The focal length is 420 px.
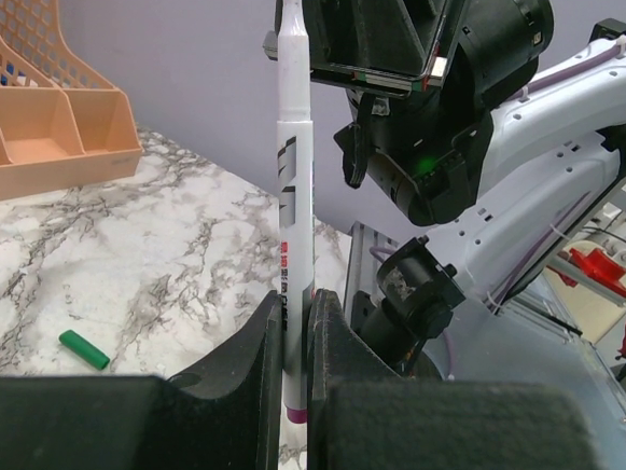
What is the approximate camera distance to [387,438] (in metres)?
0.031

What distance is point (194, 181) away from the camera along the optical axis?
63.1 centimetres

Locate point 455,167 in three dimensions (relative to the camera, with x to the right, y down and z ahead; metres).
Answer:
(0.094, -0.044, 0.279)

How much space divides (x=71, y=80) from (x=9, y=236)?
10.63 inches

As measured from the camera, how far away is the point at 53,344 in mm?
333

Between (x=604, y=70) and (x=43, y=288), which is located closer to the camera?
(x=604, y=70)

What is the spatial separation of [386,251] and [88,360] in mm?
513

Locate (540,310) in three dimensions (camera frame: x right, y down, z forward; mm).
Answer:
(485, 162, 882)

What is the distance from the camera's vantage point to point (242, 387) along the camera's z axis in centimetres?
6.4

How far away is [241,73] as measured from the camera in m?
0.673

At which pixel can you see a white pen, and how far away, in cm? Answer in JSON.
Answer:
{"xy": [292, 199], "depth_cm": 11.5}

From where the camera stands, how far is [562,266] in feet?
4.168

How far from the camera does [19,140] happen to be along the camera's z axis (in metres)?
0.471

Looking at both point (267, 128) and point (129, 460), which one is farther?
point (267, 128)

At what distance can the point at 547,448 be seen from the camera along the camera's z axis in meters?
0.031

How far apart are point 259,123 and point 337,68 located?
0.557 metres

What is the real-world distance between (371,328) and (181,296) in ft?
0.706

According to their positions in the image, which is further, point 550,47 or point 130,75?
point 130,75
